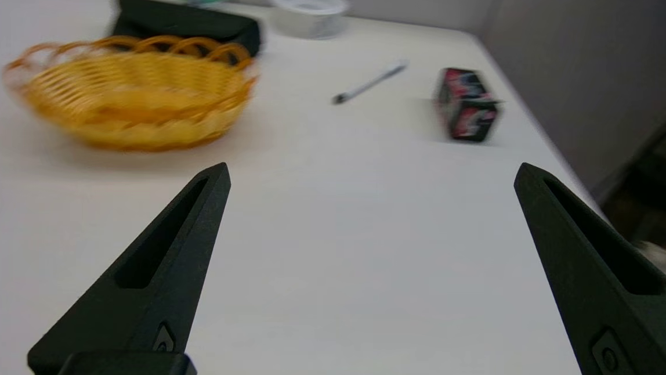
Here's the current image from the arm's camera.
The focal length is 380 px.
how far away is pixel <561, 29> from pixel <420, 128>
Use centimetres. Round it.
41 cm.
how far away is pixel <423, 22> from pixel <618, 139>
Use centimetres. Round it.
50 cm.
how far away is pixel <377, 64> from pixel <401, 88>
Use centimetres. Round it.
6 cm.
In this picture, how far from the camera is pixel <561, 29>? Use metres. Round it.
0.61 m.
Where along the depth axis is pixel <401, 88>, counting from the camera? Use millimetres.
455 mm.
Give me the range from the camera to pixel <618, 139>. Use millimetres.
770 mm.
